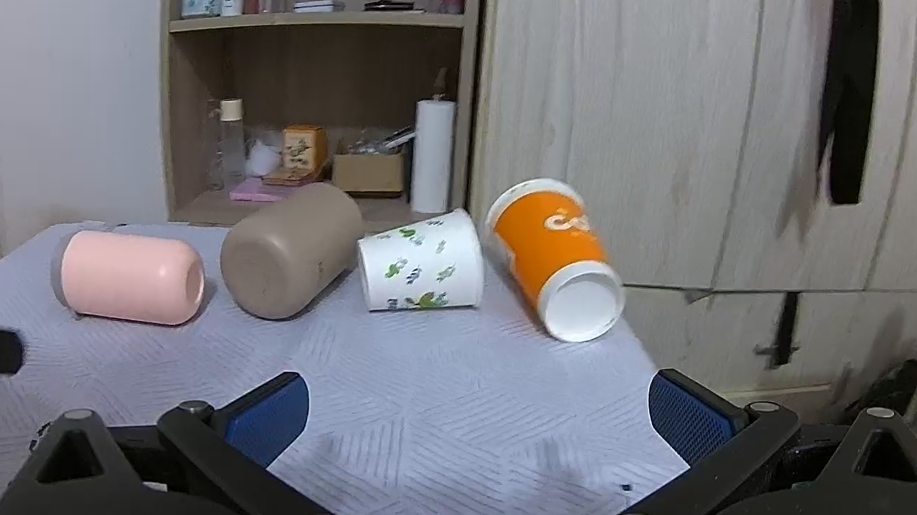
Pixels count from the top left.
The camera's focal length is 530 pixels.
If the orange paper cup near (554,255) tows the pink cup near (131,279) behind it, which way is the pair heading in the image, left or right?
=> right
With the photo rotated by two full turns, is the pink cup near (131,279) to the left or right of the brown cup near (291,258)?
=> left
